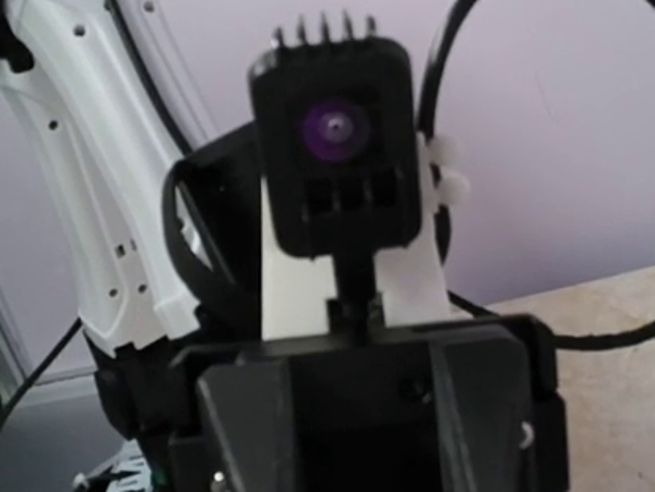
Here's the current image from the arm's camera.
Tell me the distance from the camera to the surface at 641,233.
0.731 m.
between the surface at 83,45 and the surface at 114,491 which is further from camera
The surface at 114,491.
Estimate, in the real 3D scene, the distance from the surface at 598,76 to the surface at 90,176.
0.451 m.
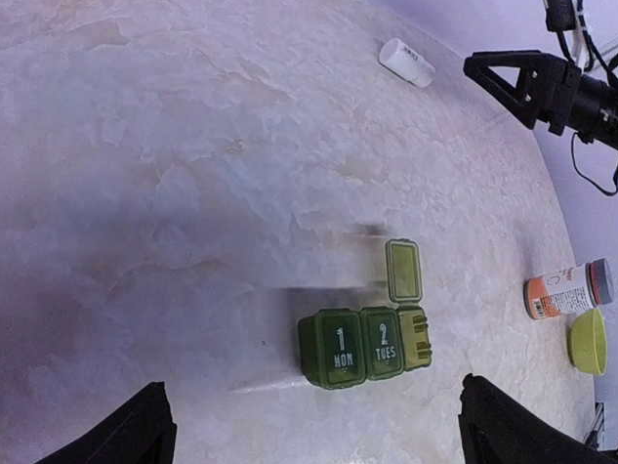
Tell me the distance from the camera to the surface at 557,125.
0.233 m.
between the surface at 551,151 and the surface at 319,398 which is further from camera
The surface at 551,151.
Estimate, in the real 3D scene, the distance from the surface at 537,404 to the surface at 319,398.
0.324 m.
